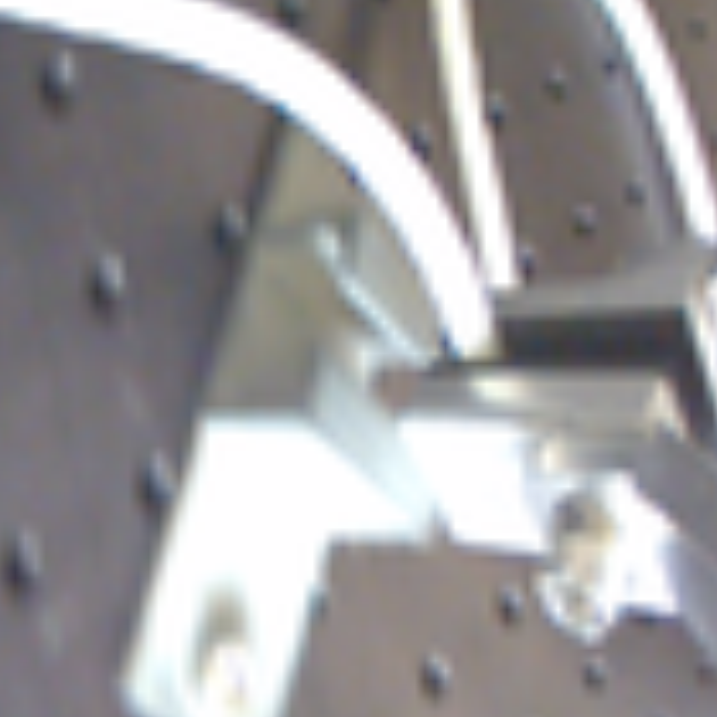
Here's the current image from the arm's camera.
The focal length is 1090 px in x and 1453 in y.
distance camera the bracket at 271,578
Around 17.5 centimeters.
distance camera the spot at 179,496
Around 16.6 centimeters.
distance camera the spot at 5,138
Around 14.9 centimeters.
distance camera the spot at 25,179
Around 15.1 centimeters.
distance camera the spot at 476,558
Around 21.5 centimeters.
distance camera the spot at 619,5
Around 25.4 centimeters.
